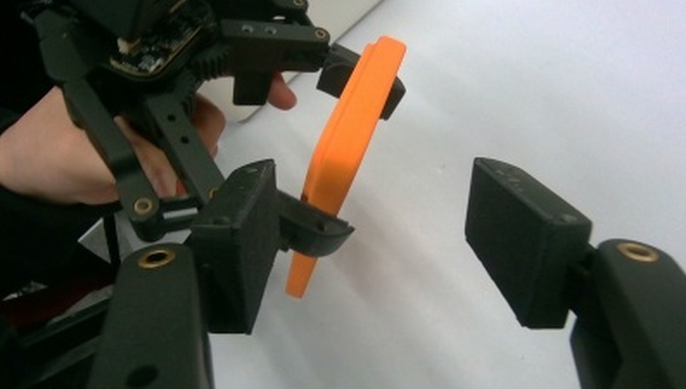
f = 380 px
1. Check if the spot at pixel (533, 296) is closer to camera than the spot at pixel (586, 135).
Yes.
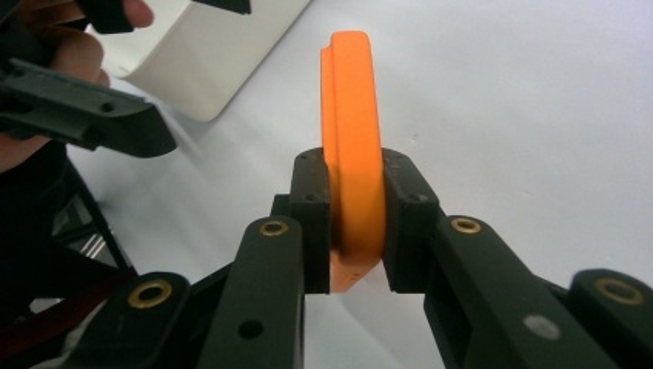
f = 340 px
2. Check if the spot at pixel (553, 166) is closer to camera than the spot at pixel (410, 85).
Yes.
